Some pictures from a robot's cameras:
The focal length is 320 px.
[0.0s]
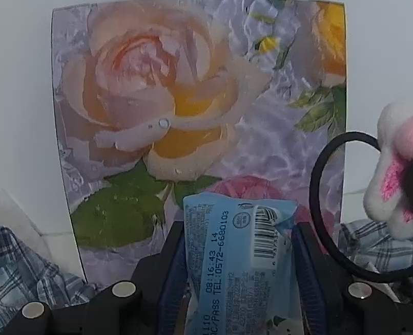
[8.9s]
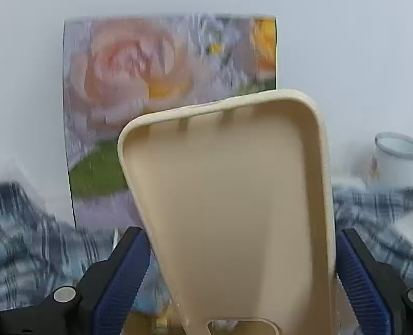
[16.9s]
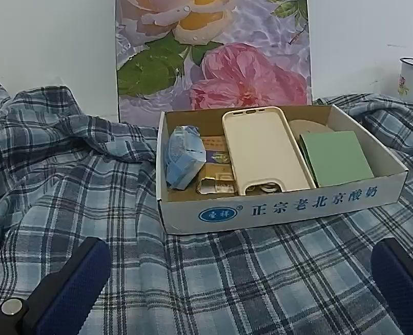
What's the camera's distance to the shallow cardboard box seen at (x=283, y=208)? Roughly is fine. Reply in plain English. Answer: The range from the camera to the shallow cardboard box seen at (x=283, y=208) is 10 inches.
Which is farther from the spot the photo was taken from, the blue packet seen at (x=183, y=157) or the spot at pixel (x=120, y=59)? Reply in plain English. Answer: As for the blue packet seen at (x=183, y=157) and the spot at pixel (x=120, y=59), the farther away is the spot at pixel (x=120, y=59).
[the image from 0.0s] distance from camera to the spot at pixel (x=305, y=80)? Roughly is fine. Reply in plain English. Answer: Judging by eye, the spot at pixel (x=305, y=80) is 11 inches from the camera.
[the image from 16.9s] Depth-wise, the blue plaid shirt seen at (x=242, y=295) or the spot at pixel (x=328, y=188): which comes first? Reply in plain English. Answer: Between the blue plaid shirt seen at (x=242, y=295) and the spot at pixel (x=328, y=188), the one closer to the camera is the blue plaid shirt seen at (x=242, y=295).
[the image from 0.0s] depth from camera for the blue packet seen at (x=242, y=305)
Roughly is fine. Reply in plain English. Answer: The camera depth at the blue packet seen at (x=242, y=305) is 3 inches.
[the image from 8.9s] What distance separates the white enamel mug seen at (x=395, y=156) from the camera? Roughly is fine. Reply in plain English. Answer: The camera depth at the white enamel mug seen at (x=395, y=156) is 18 inches.
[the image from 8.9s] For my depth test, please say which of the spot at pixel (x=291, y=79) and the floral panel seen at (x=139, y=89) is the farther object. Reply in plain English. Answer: For the spot at pixel (x=291, y=79) versus the floral panel seen at (x=139, y=89), the deeper object is the spot at pixel (x=291, y=79).
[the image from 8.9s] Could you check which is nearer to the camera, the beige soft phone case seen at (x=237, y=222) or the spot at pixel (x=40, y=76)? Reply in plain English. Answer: When the beige soft phone case seen at (x=237, y=222) and the spot at pixel (x=40, y=76) are compared by distance to the camera, the closer is the beige soft phone case seen at (x=237, y=222).
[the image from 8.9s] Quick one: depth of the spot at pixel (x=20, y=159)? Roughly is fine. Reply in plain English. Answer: The z-distance from the camera to the spot at pixel (x=20, y=159) is 18 inches.
